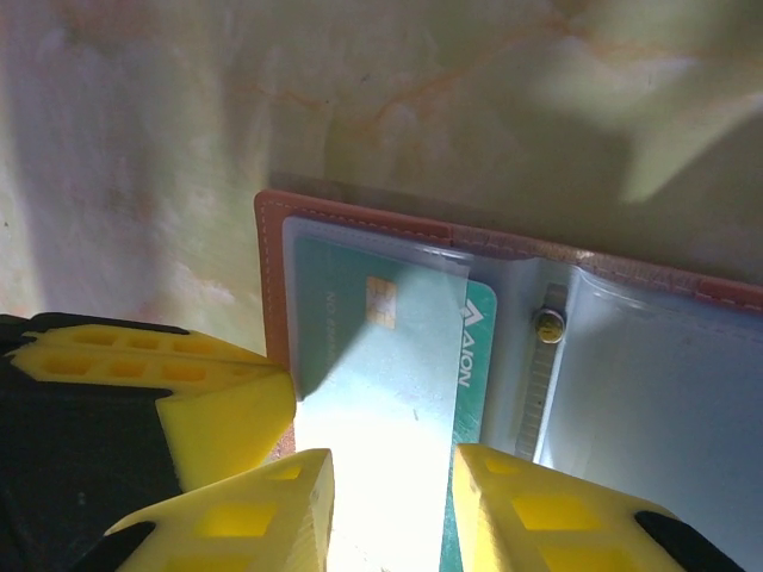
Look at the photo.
The separation between the fingertips and the metal snap at (549, 324) measures 4.2 centimeters.
For the fingertips to be even with the teal credit card at (394, 346), the arm must advance 2.0 centimeters.
For the TCP to aim directly at the teal credit card at (394, 346), the required in-plane correction is 0.0 centimeters to the right and 1.6 centimeters up.
